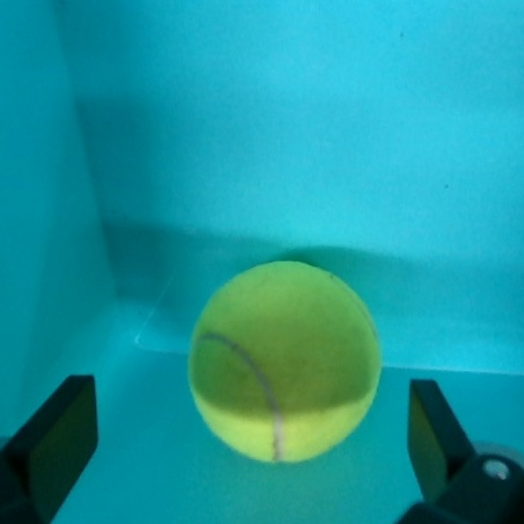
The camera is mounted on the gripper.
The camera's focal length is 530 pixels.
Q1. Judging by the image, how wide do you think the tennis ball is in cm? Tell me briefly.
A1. I'd say 6.2 centimetres.

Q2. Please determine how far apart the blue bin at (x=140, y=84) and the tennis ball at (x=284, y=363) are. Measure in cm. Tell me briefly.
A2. Roughly 10.4 centimetres.

